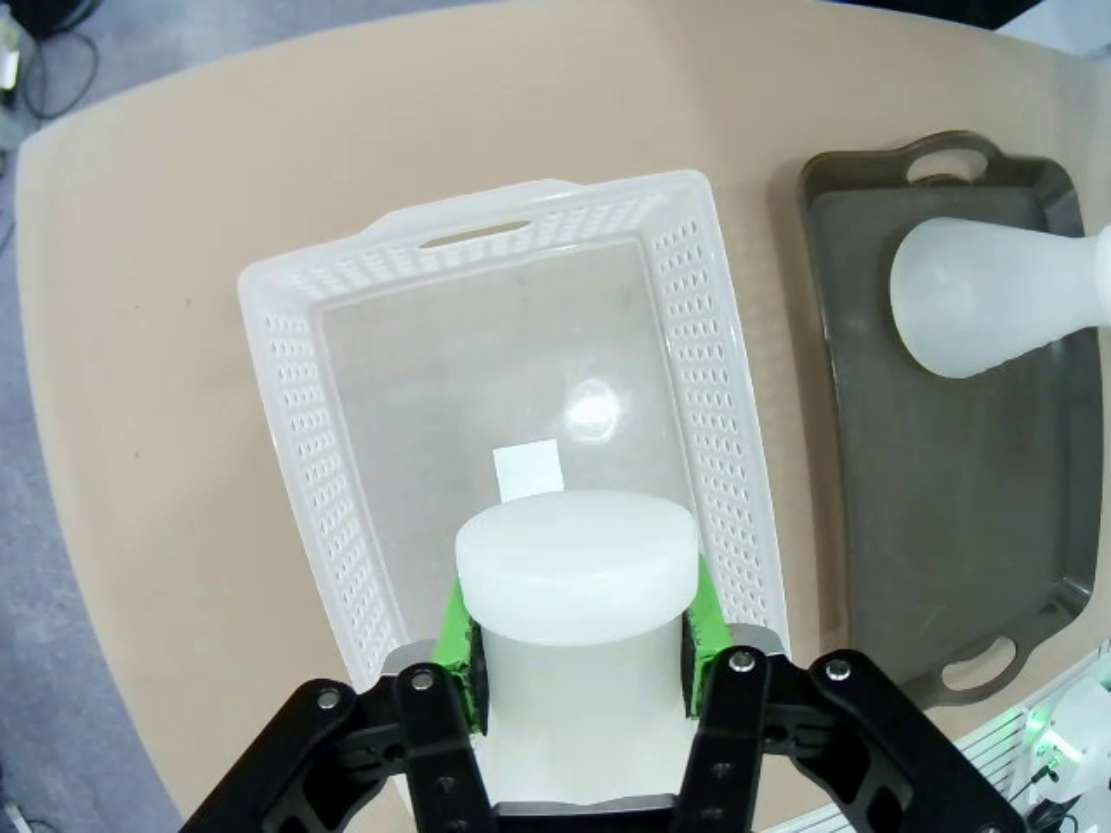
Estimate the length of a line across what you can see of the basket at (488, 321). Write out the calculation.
Physical size ≈ 21.0 cm
Edge pixels: (285, 477), (752, 396)
Apparent size = √((752 - 285)² + (477 - 396)²) = 474 px
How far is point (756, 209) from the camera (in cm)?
34.7
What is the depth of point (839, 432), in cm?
35.6
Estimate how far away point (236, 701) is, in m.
0.330
